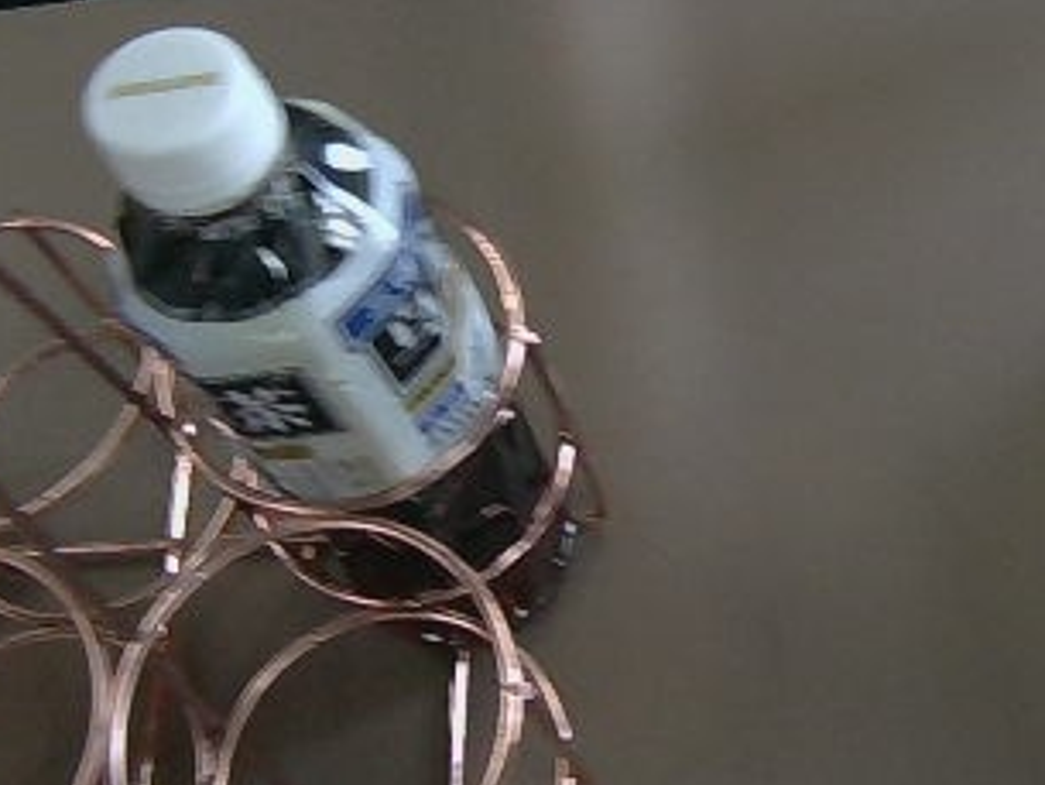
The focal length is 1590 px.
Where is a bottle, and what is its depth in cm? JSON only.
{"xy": [286, 265], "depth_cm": 29.9}
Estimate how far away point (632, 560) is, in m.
0.463
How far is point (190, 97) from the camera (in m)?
0.280
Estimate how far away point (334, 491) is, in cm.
34.9
